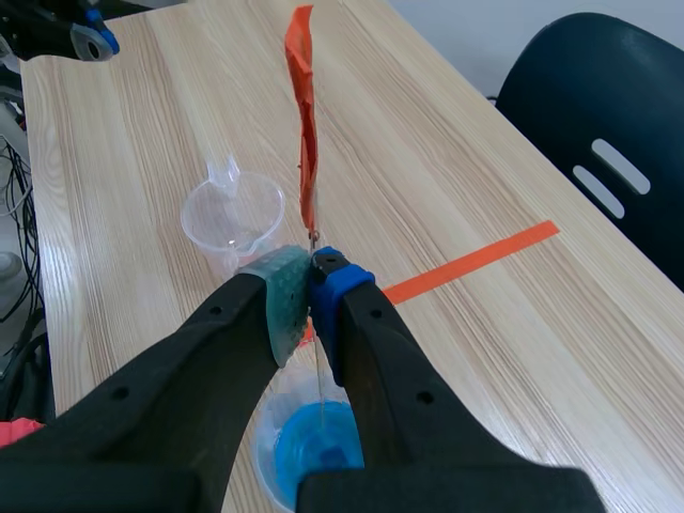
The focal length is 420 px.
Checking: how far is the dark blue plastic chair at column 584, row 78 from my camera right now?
The estimated depth of the dark blue plastic chair at column 584, row 78 from the camera is 60.1 centimeters.
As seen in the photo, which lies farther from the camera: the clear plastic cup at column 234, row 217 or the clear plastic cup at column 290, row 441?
Between the clear plastic cup at column 234, row 217 and the clear plastic cup at column 290, row 441, the greater distance from the camera belongs to the clear plastic cup at column 234, row 217.
